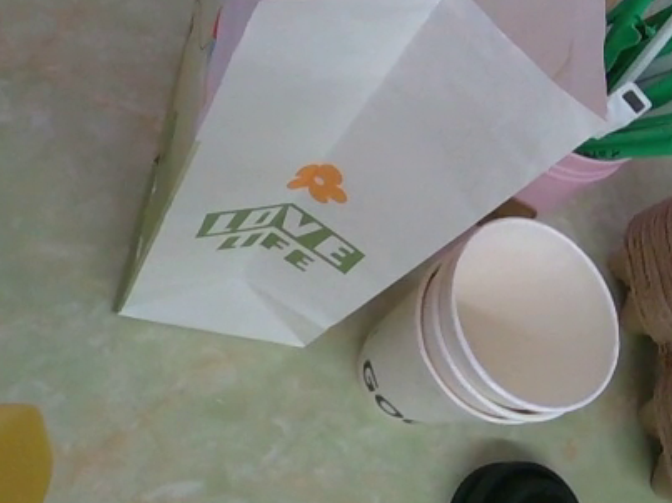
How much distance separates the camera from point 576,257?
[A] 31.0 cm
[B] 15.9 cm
[A] 31.0 cm
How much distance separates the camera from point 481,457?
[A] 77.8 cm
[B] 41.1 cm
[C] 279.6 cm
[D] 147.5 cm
[B] 41.1 cm
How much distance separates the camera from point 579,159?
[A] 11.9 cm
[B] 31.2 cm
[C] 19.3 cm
[B] 31.2 cm
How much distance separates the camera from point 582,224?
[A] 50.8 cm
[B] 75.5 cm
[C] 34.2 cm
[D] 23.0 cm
[A] 50.8 cm
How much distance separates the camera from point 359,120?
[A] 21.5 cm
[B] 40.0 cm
[A] 21.5 cm
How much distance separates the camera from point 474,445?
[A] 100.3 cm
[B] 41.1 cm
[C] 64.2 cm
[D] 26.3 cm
[B] 41.1 cm
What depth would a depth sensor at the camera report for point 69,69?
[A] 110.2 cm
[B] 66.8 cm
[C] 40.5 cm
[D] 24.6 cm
[C] 40.5 cm
